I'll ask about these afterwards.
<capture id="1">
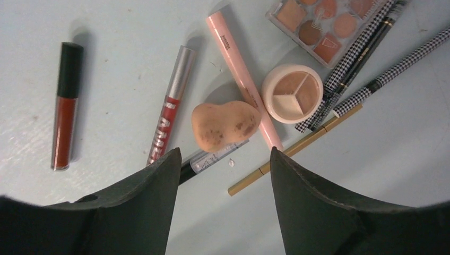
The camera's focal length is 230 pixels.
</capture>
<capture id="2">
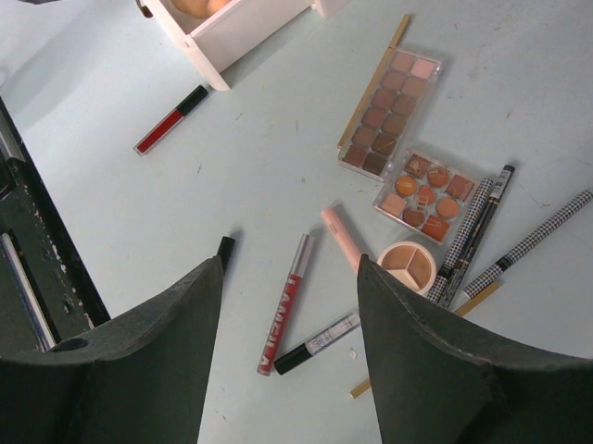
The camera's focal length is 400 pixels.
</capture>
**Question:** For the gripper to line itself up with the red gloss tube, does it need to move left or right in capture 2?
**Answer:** left

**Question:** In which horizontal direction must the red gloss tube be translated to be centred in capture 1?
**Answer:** right

